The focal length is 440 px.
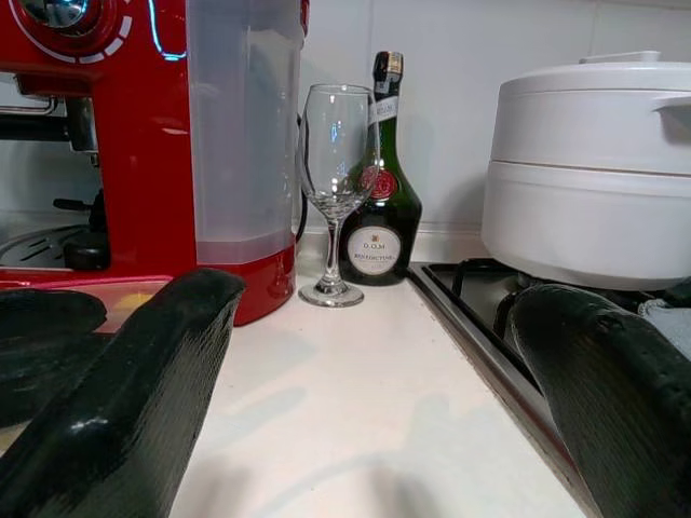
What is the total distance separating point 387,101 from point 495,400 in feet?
1.06

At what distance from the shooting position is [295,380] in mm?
290

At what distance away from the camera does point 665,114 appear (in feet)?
1.04

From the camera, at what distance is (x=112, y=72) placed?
30.2 cm

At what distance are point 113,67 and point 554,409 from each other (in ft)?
1.10

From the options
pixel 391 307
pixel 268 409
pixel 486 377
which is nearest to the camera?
pixel 268 409

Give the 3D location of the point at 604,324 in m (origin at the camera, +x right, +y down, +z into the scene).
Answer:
(0.044, 0.012, 0.073)

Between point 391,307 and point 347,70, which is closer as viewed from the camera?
point 391,307

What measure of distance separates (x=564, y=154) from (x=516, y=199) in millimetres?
55

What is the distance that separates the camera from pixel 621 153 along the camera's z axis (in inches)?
13.03

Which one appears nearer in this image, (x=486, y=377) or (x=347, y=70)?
(x=486, y=377)

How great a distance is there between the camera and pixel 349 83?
1.775 feet

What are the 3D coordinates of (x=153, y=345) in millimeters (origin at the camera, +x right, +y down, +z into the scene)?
(-28, 14, 64)

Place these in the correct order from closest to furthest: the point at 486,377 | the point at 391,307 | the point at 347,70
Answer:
the point at 486,377, the point at 391,307, the point at 347,70

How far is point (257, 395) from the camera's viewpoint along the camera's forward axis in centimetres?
26.9

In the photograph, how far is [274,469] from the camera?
209 mm

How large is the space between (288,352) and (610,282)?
0.27m

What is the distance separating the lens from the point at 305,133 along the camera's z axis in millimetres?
404

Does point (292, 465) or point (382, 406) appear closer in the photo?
point (292, 465)

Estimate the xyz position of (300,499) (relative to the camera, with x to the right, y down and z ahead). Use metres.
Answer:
(-0.018, 0.110, 0.193)

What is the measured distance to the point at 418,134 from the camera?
562 millimetres

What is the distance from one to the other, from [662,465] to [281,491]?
173 millimetres

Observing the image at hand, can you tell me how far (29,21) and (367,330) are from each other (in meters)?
0.33
